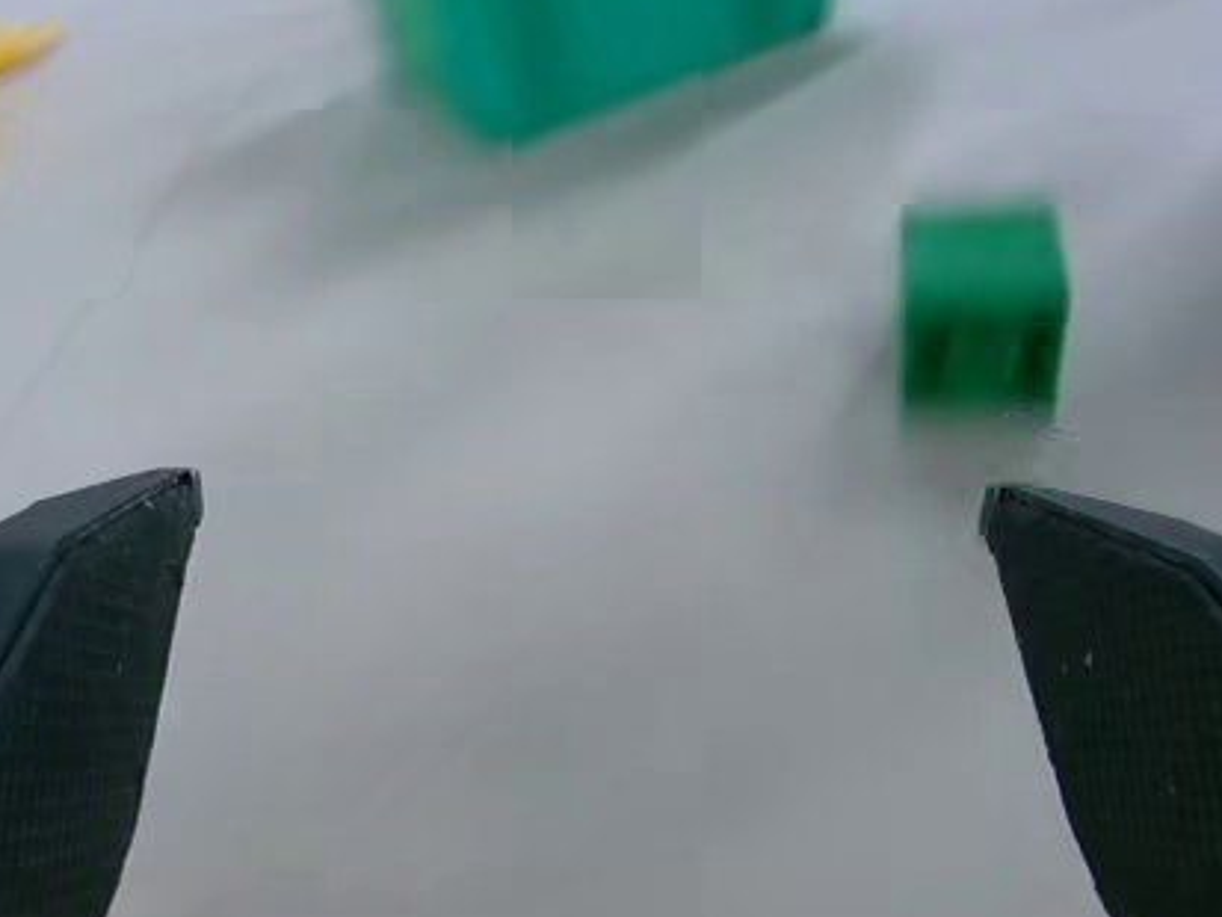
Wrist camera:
**Question:** Do you know how wide the block seen at (983, 309) is (inches)?
**Answer:** about 1.3 inches

**Question:** How much distance separates the camera from the block seen at (983, 309) (inches)?
**Answer:** about 9.4 inches

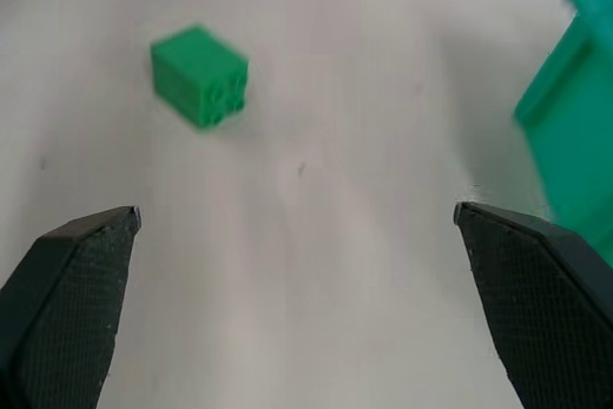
**Question:** How much distance separates the camera from the block seen at (200, 78) (inches)?
**Answer:** about 8.7 inches

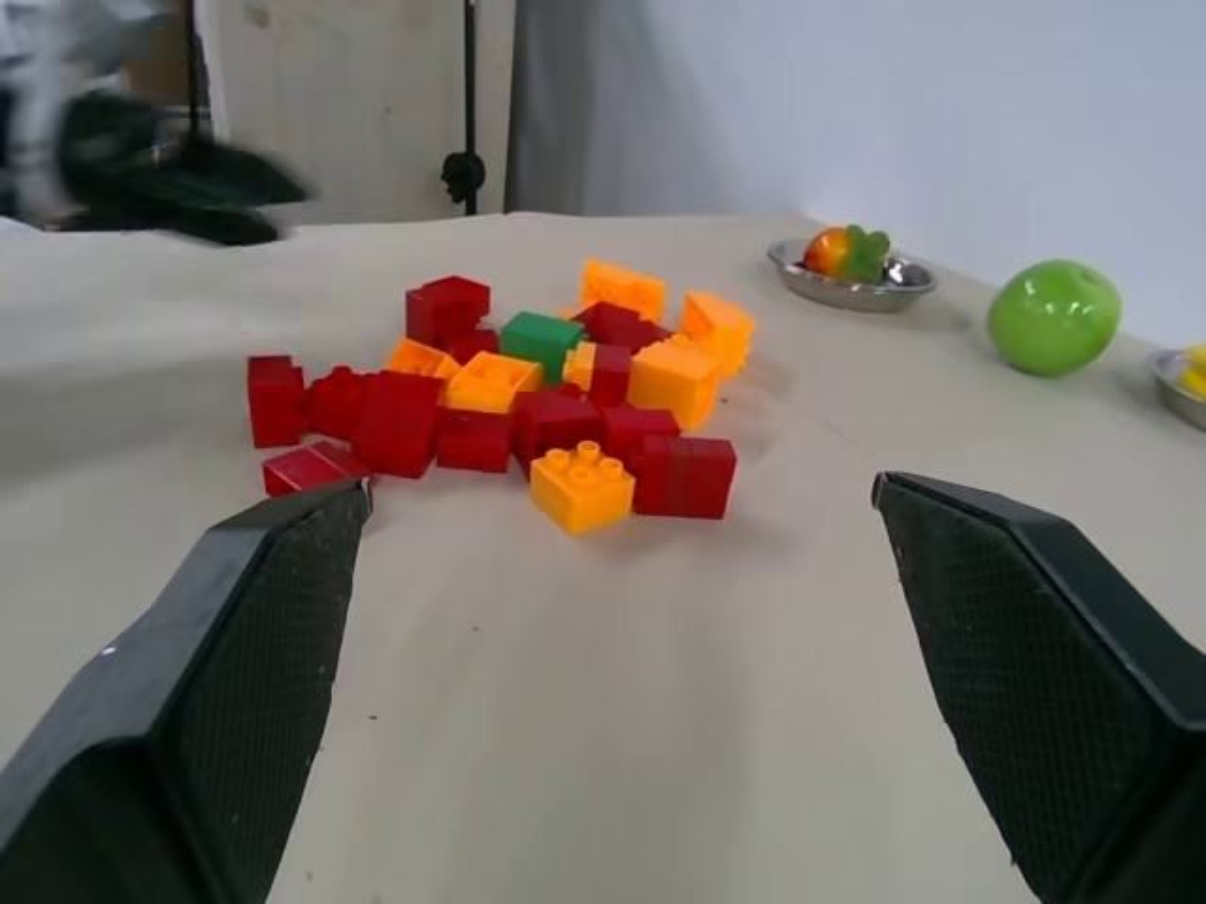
**Question:** How much distance separates the camera from the yellow brick seen at (579, 488) (inches)?
**Answer:** about 11.7 inches

